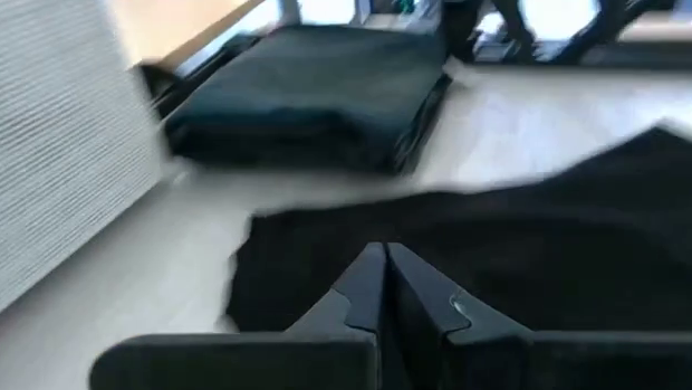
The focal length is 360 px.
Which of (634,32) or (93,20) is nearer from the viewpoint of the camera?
(93,20)

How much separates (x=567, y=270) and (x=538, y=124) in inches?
7.90

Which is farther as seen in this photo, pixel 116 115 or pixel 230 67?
pixel 230 67

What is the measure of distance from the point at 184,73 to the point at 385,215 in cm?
47.3

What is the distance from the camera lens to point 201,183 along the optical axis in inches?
14.83

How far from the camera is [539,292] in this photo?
0.719 feet

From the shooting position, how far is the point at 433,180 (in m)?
0.34

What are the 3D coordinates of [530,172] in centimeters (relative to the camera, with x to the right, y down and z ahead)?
(16.8, -2.0, 32.5)

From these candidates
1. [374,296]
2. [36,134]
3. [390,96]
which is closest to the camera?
[374,296]

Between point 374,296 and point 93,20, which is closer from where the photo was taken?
point 374,296

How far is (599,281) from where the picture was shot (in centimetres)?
21.9

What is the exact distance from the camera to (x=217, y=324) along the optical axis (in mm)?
257

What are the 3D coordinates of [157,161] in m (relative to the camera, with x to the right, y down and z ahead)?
(-0.177, -0.032, 0.342)

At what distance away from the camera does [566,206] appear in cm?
26.4

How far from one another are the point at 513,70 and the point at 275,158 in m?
0.33

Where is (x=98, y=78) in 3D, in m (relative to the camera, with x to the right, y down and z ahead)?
(-0.188, -0.088, 0.275)

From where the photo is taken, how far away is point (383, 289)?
3.02 inches

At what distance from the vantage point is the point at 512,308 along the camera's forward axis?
21.4 cm

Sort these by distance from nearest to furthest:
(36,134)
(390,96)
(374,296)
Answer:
(374,296)
(36,134)
(390,96)

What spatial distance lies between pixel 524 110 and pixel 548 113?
0.082ft

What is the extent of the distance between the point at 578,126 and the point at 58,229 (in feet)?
1.56

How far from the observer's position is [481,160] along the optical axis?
0.35 m

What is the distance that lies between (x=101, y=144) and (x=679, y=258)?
1.373 ft
